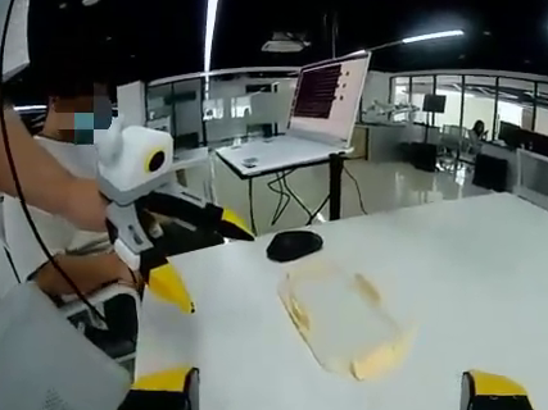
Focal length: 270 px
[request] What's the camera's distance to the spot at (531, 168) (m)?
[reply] 1.266 m
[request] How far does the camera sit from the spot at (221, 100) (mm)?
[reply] 5091 mm
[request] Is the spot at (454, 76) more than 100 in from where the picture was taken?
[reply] yes
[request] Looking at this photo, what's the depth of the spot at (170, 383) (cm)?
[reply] 8.0 cm
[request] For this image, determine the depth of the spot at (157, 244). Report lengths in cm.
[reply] 24.1 cm
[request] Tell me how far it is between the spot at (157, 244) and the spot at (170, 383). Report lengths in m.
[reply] 0.179 m
